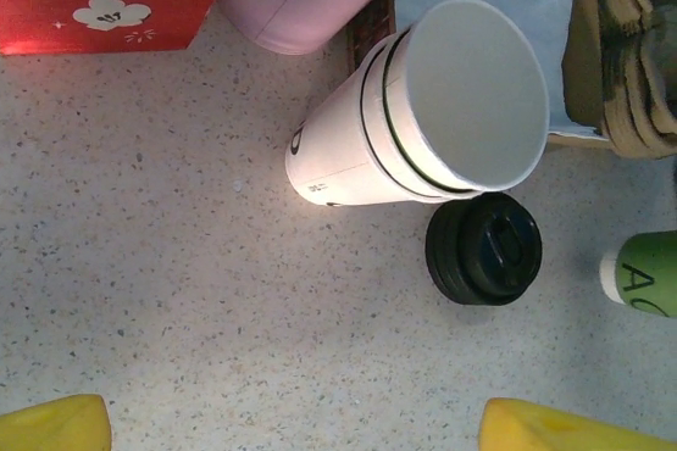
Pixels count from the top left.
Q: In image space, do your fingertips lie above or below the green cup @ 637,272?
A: below
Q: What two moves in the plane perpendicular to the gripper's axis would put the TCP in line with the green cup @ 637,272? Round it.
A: 28 cm right, 12 cm down
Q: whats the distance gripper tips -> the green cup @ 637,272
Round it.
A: 42 cm
